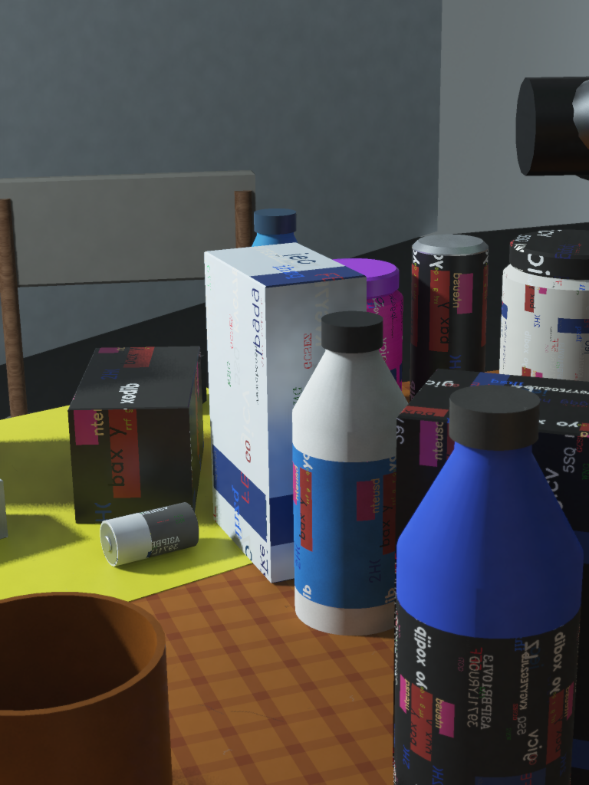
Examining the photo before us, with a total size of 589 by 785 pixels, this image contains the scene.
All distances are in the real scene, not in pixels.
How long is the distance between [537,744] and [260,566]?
0.963 ft

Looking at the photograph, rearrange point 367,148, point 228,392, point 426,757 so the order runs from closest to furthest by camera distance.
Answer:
point 426,757 < point 228,392 < point 367,148

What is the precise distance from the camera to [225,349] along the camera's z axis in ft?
2.404

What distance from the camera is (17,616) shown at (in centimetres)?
49.7

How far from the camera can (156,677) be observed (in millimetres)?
449

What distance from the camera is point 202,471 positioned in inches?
34.32

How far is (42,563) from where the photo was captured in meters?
0.742

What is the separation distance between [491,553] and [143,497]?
389 mm

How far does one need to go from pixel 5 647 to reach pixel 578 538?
219 millimetres

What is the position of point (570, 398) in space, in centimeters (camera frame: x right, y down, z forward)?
(10.8, 0.2, 52.0)

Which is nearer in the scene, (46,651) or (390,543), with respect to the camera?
(46,651)

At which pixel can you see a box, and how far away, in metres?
(136, 431), 0.775 metres

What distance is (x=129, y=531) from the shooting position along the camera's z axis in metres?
0.729

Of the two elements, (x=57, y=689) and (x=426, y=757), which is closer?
(x=426, y=757)

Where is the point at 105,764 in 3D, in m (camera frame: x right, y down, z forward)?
(-0.062, 0.122, 0.435)

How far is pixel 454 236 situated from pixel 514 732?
535 millimetres

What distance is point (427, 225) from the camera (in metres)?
5.853

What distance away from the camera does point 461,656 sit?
1.445 feet

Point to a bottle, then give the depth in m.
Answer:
(487, 609), 0.433 m
